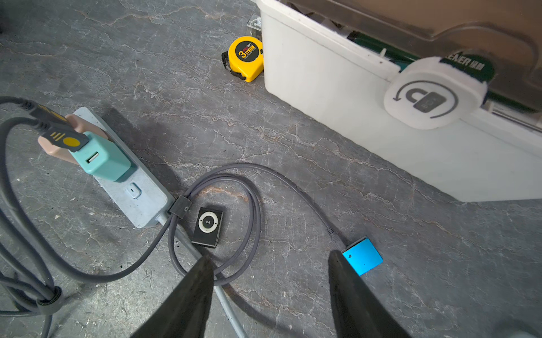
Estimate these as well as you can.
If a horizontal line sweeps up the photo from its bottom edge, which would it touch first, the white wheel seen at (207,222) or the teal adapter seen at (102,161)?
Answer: the white wheel
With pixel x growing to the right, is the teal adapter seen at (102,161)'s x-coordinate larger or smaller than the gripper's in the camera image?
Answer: smaller
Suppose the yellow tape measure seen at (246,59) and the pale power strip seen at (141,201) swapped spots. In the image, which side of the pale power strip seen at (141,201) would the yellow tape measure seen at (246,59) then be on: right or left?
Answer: left
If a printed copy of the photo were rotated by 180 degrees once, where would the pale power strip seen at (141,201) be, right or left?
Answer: right
